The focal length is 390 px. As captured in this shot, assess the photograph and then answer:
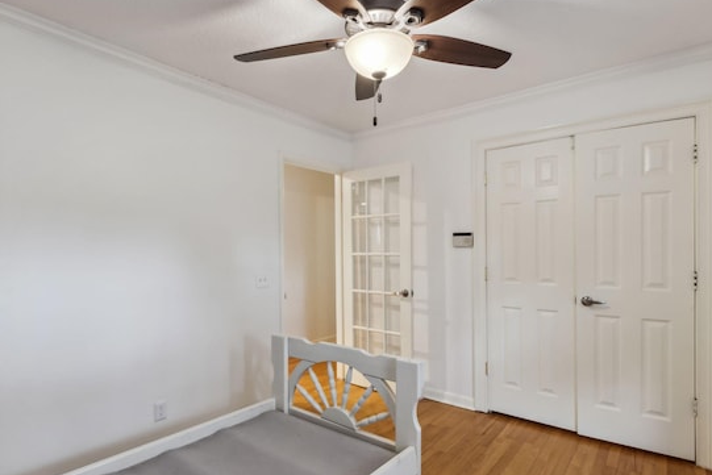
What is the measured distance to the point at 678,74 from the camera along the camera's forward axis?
2327 millimetres

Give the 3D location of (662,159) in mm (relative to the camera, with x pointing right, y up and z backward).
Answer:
(1880, 476, -2371)

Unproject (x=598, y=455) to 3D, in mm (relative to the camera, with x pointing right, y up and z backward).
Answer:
(1513, -1365, -2399)

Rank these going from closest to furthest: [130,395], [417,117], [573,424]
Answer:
[130,395] → [573,424] → [417,117]

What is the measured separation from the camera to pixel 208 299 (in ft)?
8.68

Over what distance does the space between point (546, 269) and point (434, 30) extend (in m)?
1.80

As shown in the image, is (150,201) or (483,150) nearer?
(150,201)

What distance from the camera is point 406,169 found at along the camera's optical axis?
3.41 metres

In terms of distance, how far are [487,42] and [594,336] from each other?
2001mm

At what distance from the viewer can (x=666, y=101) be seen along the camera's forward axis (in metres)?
2.36

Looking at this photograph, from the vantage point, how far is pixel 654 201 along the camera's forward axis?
7.84 ft

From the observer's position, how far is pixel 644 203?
7.95 ft

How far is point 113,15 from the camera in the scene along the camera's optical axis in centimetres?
189

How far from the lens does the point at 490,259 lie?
3.02 meters

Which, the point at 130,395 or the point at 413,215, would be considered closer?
the point at 130,395

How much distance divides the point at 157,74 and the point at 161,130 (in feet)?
1.12

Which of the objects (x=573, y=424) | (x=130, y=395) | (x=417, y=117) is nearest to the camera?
(x=130, y=395)

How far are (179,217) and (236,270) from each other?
21.8 inches

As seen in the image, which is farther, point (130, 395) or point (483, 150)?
point (483, 150)

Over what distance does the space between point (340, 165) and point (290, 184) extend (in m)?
1.25

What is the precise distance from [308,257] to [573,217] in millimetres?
3189

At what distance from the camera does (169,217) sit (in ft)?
8.05

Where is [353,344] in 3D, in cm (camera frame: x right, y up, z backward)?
(-3, -103, -374)
